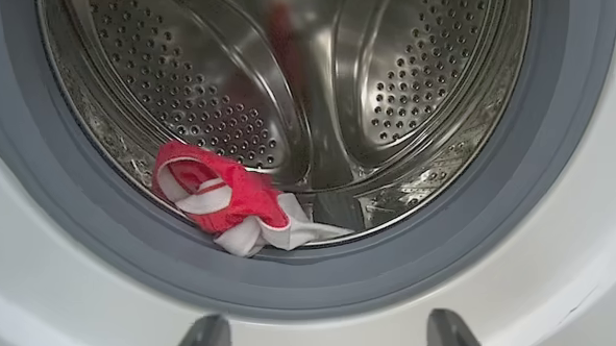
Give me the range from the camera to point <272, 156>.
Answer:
approximately 0.689 metres
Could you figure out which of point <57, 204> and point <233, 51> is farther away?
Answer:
point <233, 51>
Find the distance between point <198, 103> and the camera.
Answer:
approximately 0.666 metres
